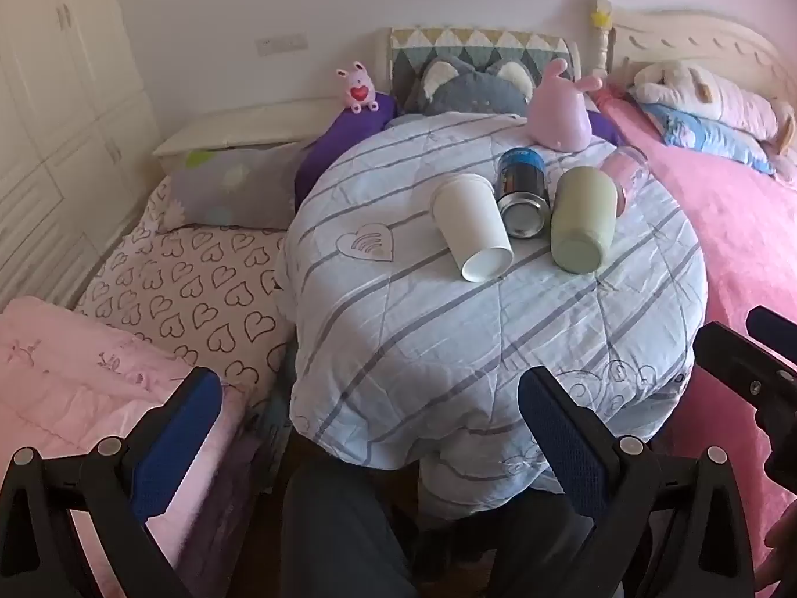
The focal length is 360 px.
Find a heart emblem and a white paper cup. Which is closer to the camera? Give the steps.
Heart emblem: at (373, 242), depth ≈ 39.3 cm
White paper cup: at (463, 208), depth ≈ 33.0 cm
Comparison: 33.0 < 39.3
Closer: white paper cup
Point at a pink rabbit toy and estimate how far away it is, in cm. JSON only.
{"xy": [557, 118], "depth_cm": 47.4}
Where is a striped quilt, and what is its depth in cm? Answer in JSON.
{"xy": [412, 357], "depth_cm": 29.7}
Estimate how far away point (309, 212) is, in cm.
45.6
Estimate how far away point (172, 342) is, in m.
0.866
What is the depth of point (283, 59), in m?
1.388
